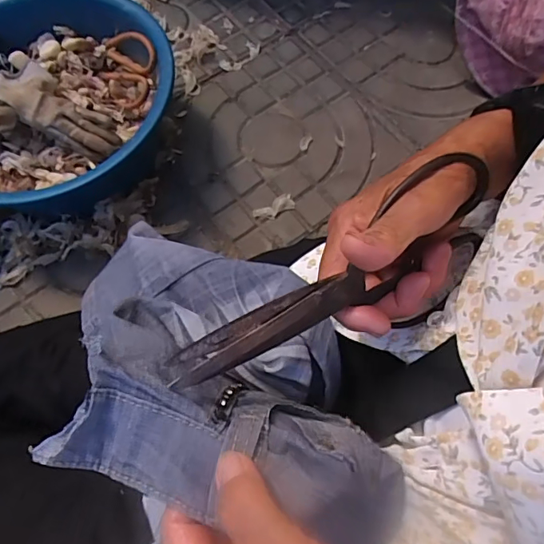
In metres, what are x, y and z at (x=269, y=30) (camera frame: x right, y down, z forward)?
(-0.006, -0.388, 0.746)

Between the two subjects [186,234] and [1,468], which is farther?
[186,234]

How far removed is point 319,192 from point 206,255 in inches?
13.16

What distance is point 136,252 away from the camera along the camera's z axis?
1.300 ft

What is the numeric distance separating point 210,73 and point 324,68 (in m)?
0.18

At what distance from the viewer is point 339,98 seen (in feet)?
2.30

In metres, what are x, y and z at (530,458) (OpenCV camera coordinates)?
(0.094, 0.068, 0.183)

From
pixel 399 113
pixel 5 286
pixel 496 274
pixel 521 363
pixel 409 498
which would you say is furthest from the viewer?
pixel 399 113

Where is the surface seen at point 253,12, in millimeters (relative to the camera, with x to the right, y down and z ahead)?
(-31, -423, 754)

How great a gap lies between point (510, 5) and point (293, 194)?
13.91 inches

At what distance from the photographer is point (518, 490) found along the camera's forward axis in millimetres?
187

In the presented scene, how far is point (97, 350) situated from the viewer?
0.23 metres

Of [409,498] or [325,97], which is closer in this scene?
[409,498]

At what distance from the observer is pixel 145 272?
38.6cm

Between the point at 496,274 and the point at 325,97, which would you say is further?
the point at 325,97

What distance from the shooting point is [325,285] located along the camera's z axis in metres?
0.25

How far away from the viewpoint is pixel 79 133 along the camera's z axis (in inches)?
22.09

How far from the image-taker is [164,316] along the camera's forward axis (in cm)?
32.5

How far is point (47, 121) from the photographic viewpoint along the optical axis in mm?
550

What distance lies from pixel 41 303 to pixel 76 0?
15.93 inches

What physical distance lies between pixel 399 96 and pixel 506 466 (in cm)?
61.3

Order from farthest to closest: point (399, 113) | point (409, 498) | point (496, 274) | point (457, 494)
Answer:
point (399, 113), point (409, 498), point (457, 494), point (496, 274)

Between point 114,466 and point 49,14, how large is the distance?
0.64 metres
